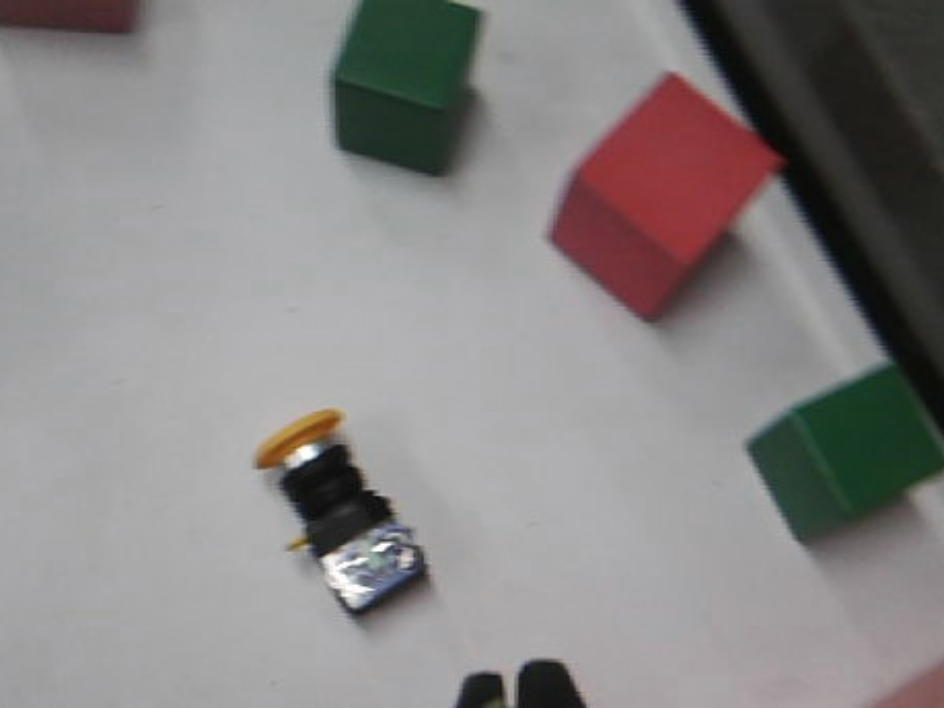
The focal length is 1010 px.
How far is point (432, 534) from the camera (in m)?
0.40
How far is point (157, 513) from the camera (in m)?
0.39
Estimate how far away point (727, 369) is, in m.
0.43
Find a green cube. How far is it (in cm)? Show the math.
Location: (846, 451)
Edge pixels: (772, 491), (923, 411)
Span in the image = √((923 - 772)² + (491 - 411)²) = 171 px
Real span ≈ 6.4 cm
Depth = focal length × real span / span in the image = 1010 × 6.4 / 171 = 37.8 cm
